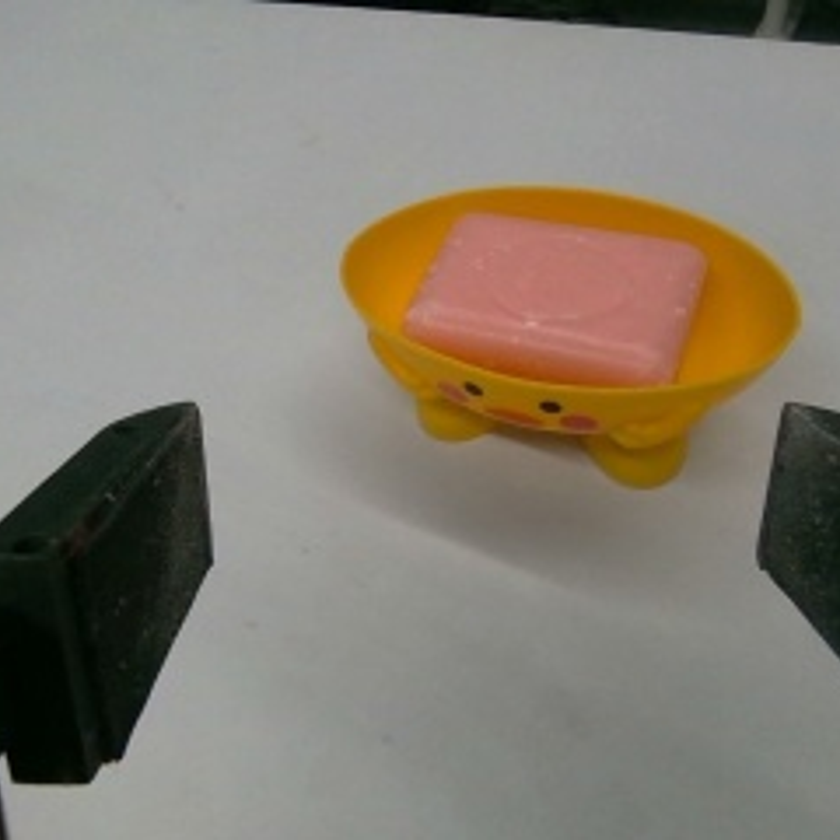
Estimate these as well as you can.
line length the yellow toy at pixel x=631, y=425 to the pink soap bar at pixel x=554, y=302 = 3.9 centimeters
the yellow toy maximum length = 11.9 centimeters
